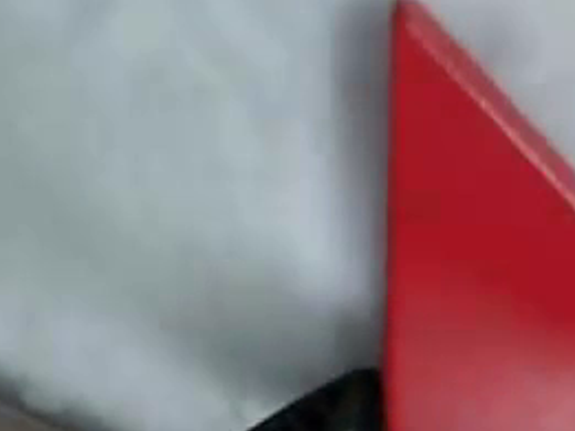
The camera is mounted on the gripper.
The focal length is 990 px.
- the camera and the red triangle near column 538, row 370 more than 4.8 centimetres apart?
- yes
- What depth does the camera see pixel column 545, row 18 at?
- roughly 10.3 centimetres
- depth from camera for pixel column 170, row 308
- roughly 12.4 centimetres
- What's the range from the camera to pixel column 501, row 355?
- roughly 10.9 centimetres
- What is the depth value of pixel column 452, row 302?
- roughly 10.8 centimetres
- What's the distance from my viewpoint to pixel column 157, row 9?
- roughly 11.0 centimetres
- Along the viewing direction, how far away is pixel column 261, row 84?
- roughly 11.1 centimetres
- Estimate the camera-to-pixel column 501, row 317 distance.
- roughly 10.8 centimetres
